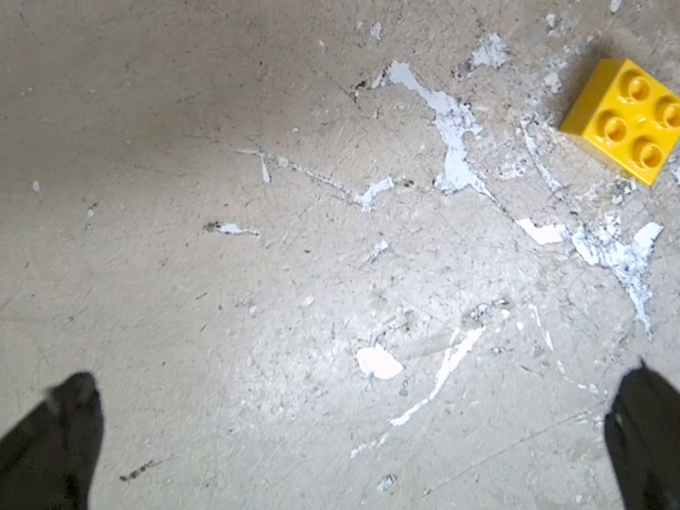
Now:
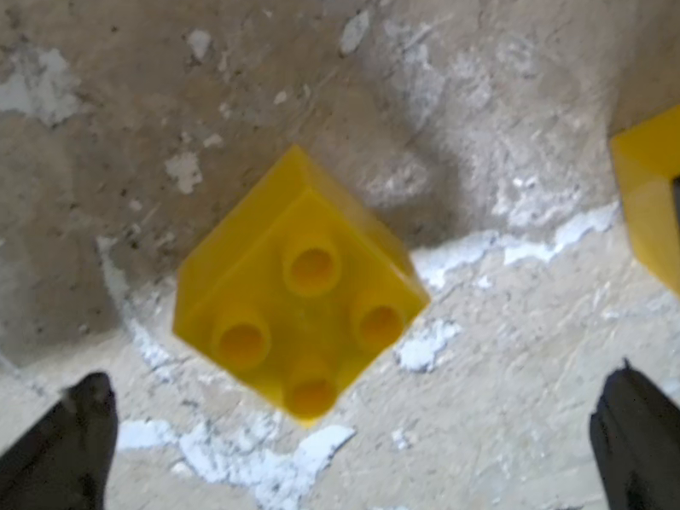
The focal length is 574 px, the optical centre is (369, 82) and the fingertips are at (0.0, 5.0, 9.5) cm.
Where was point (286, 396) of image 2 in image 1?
[640, 160]
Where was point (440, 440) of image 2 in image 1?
out of view
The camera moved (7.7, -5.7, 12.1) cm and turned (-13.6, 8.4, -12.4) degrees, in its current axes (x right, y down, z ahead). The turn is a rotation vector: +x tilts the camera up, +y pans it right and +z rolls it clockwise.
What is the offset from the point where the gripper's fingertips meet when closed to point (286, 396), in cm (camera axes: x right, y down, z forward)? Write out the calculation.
Match in image 1: (640, 160)
Lens distortion: small
With the camera's turn undone = (640, 160) rotated by (13.6, -8.4, 12.4) degrees = (534, 67)
Shift in y = 67 − 396 = -329 px
Pixels from centre = 67 − 82 = -15 px
Depth = (focal length × move down − pixels from centre × move ahead) / shift = (574 × (-5.7) − (-15) × 12.1) / (-329) = (-3271.8 − (-181.5)) / (-329) = -3090.3 / (-329) = 9.4 cm
Right of the camera ≈ -1.4 cm
Down from the camera ≈ 4.8 cm
From the fingertips = (right, down, depth) − fingertips = (-1.4, 4.8, 9.4) − (0.0, 5.0, 9.5) = (-1.4, -0.2, -0.1) cm
Between the fingers? yes
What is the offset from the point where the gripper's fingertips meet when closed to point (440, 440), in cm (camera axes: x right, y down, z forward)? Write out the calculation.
Match in image 1: out of view, so can't triangulate
Depth ≈ 13.7 cm
Right of the camera ≈ 1.7 cm
Down from the camera ≈ 8.0 cm
From the fingertips = (right, down, depth) − fingertips = (1.7, 8.0, 13.7) − (0.0, 5.0, 9.5) = (1.7, 3.0, 4.2) cm
Between the fingers? no
